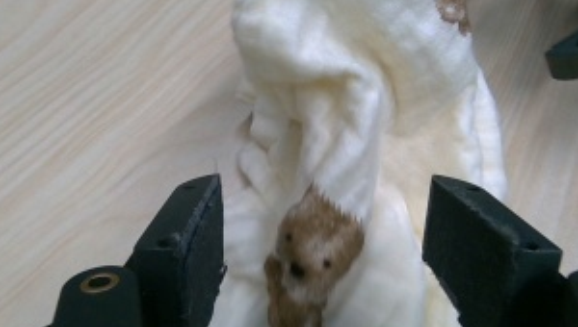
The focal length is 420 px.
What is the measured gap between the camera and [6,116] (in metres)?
0.174

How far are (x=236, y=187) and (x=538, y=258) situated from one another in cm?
11.4

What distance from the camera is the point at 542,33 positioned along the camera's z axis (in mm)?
228

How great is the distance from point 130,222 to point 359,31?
0.103 m

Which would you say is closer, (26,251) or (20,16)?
(26,251)

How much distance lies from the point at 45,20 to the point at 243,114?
0.115 meters

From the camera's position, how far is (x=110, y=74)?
19.1cm

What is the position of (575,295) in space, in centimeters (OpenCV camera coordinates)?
(4.4, 2.0, 6.2)

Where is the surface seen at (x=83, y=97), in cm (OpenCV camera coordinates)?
(-8.9, -2.9, 18.3)

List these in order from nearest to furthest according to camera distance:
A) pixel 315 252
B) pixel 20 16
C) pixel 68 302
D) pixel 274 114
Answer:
pixel 68 302 < pixel 315 252 < pixel 274 114 < pixel 20 16

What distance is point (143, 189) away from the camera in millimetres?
160

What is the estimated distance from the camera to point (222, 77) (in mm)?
195

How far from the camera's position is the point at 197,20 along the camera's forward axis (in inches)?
8.52

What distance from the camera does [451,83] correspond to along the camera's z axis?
144 millimetres

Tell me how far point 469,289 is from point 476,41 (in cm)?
17.8

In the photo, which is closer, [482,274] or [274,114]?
[482,274]

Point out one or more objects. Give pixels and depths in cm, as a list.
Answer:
- cloth (343,143): 10.9 cm

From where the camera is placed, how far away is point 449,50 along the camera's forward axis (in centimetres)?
13.9
